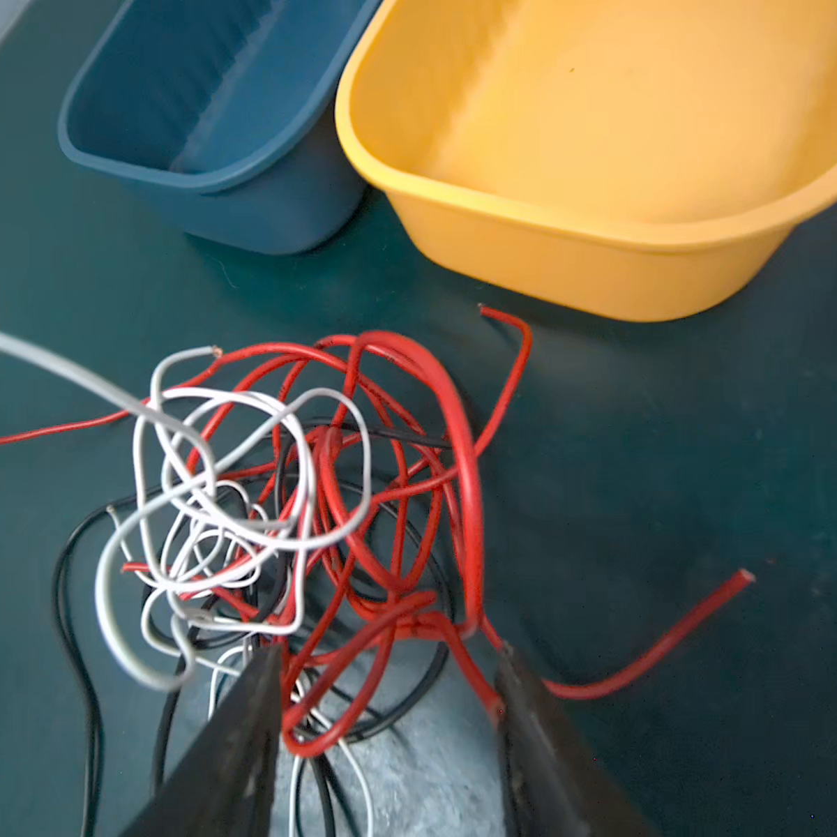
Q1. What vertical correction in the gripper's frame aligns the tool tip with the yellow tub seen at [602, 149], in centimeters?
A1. The TCP, moving up or down in the tool frame to center on the yellow tub seen at [602, 149], needs to go 8.8 centimeters up.

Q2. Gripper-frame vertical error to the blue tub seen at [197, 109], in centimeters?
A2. The gripper's vertical error to the blue tub seen at [197, 109], expressed in its own frame, is 11.0 centimeters up.

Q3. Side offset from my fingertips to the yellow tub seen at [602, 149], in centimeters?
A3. 9.8 centimeters to the right or so.

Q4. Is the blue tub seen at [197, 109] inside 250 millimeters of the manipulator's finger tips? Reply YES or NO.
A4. NO

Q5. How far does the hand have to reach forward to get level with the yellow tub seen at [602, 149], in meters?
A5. The yellow tub seen at [602, 149] is 0.169 meters ahead.

